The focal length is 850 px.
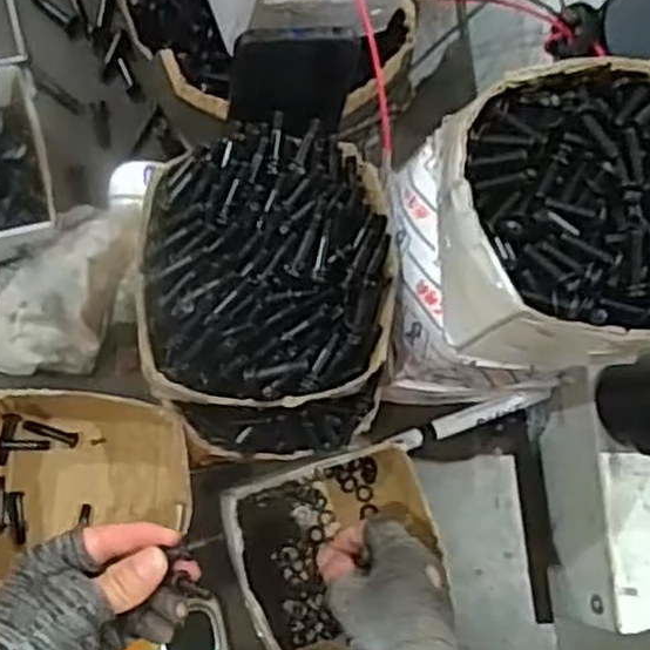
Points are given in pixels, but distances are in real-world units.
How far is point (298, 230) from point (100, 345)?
7.60 inches

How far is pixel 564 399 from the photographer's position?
0.688 meters

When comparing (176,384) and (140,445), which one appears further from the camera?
(140,445)

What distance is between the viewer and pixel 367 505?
2.170ft

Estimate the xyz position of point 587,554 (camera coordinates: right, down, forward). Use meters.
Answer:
(0.198, 0.178, 0.659)

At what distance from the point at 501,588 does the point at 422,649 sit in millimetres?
210

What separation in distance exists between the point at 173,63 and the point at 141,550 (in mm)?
345

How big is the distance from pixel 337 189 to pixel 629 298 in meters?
0.175

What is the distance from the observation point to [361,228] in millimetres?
529

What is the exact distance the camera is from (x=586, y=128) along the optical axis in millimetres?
474

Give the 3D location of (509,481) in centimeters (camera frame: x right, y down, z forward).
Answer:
(14.5, 12.8, 68.9)

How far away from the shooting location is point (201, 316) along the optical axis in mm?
486

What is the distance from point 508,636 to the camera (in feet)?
2.177

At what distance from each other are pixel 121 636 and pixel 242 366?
6.70 inches

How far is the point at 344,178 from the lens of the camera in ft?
1.753

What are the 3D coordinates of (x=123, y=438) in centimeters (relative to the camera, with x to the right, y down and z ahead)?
(-15.3, 8.7, 62.9)

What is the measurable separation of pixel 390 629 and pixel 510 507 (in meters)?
0.226

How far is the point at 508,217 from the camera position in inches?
18.27

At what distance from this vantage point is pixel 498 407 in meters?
0.688
